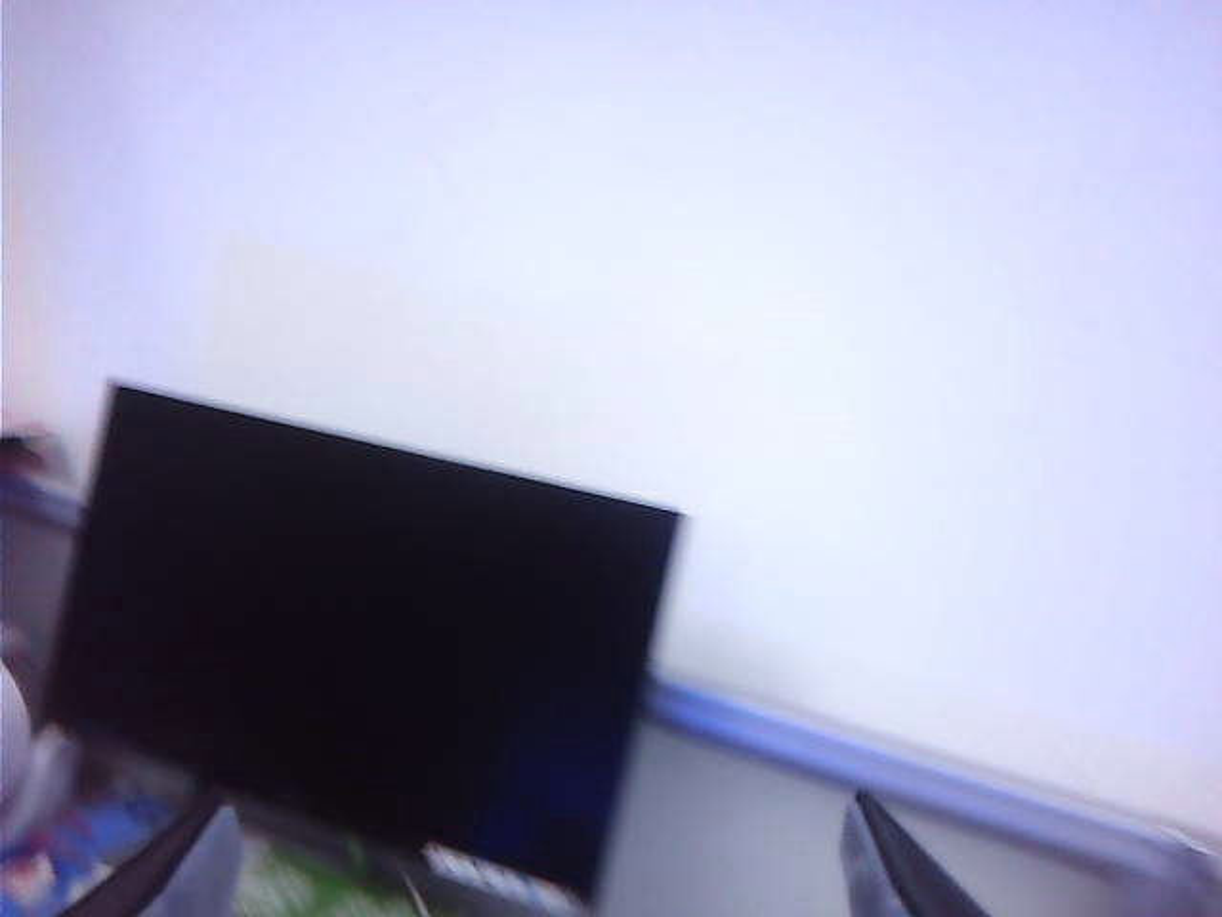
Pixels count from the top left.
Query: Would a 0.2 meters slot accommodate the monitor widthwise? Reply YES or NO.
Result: NO
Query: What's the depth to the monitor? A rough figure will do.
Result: 0.71 meters
